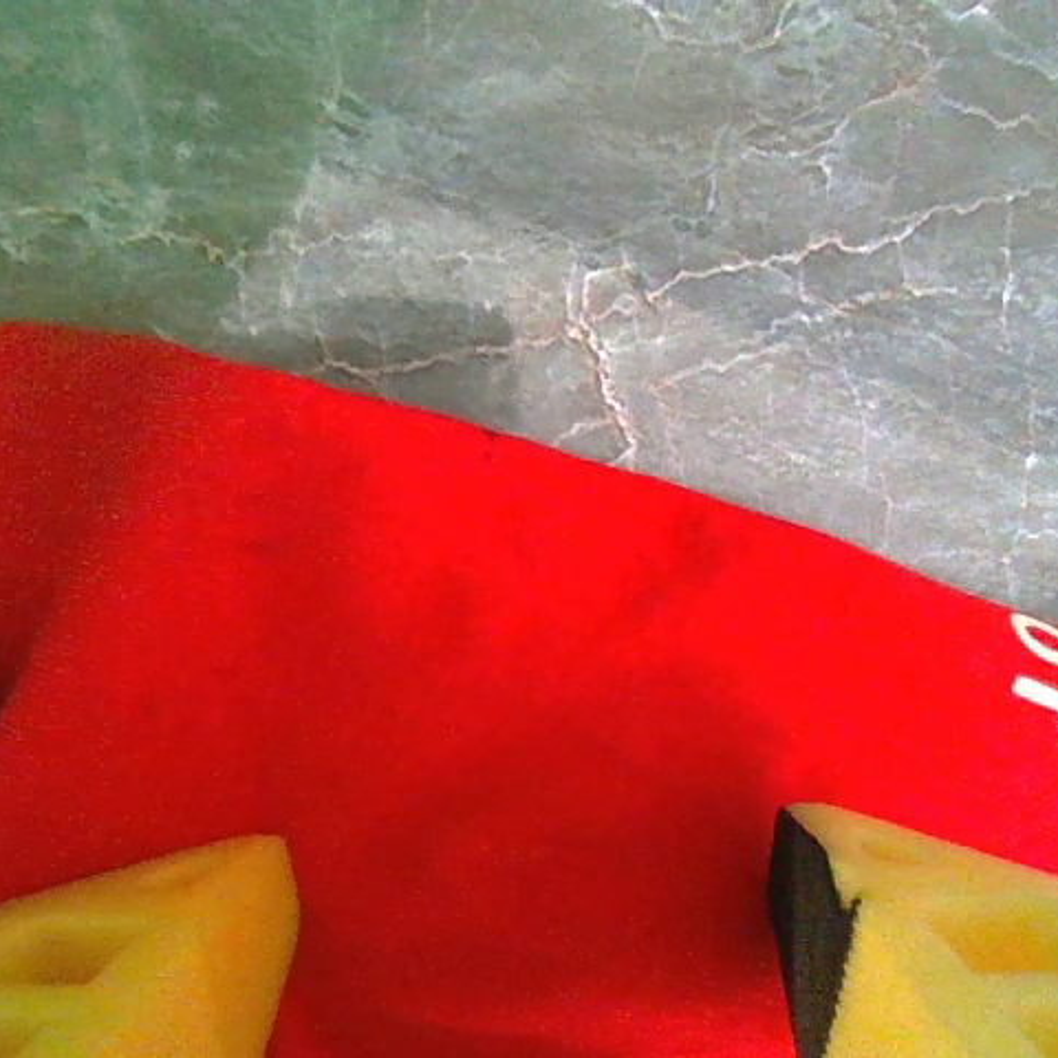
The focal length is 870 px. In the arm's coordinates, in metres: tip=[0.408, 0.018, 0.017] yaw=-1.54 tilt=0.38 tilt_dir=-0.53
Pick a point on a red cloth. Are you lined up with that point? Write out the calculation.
Red cloth: pixel (523, 684)
Going straight down, the gripper lands at: (527, 851)
Error right in the image ≈ 0.000 m
Error up in the image ≈ 0.019 m
Image right, in the arm's axes = (cos(yaw), sin(yaw)) = (cos(-1.54), sin(-1.54)) = (0.031, -1.000)
Image up, in the arm's axes = (-sin(yaw), cos(yaw)) = (1.000, 0.031)
Move = error right · image right + error up · image up = 0.000 · (0.031, -1.000) + 0.019 · (1.000, 0.031) = (0.019, 0.001) m
Target = tip + move = (0.408, 0.018) + (0.019, 0.001) = (0.427, 0.019) m
Distance to move = √(0.019² + 0.001²) = 0.019 m
Lined up (within 0.02 m)? 0.019 < 0.02, so yes
